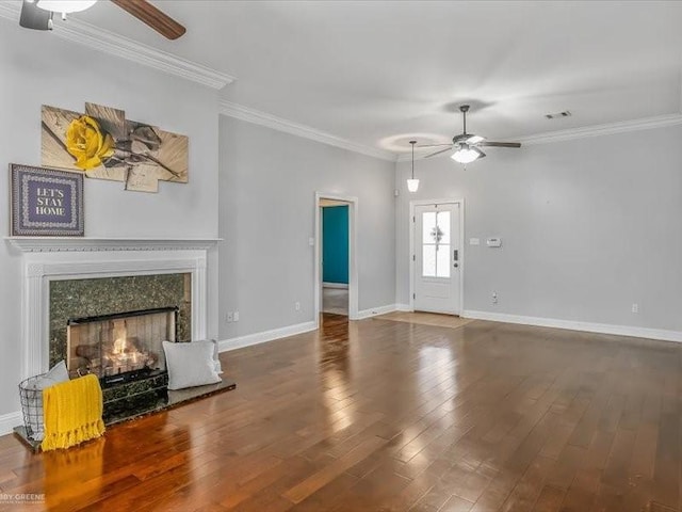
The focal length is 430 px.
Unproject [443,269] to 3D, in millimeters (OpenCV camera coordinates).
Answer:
(1880, 244, 7941)

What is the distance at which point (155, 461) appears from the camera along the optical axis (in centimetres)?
267

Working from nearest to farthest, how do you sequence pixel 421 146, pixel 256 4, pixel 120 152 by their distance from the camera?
1. pixel 256 4
2. pixel 120 152
3. pixel 421 146

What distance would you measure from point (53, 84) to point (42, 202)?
2.98 ft

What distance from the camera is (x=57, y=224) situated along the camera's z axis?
10.9 ft

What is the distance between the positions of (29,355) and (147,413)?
94 cm

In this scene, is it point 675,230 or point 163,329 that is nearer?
point 163,329

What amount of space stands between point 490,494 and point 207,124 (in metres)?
3.96

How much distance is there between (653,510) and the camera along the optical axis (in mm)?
2184

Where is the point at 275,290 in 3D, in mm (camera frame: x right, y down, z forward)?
(-903, 477, 5984)

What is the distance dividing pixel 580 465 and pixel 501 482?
573 mm

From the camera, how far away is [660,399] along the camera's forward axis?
373cm

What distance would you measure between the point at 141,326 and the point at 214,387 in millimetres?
880

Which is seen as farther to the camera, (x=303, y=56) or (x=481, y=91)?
(x=481, y=91)

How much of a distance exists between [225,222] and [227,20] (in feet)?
8.18

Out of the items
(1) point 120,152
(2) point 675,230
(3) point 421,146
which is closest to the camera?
(1) point 120,152

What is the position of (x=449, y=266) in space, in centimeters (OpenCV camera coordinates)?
(196, 18, 787)

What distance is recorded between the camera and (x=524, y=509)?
219cm

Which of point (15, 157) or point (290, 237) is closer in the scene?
point (15, 157)

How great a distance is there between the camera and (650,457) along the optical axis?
2725 millimetres

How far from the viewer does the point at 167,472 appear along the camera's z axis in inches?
100

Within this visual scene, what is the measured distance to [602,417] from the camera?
3344mm

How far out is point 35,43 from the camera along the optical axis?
3221 mm
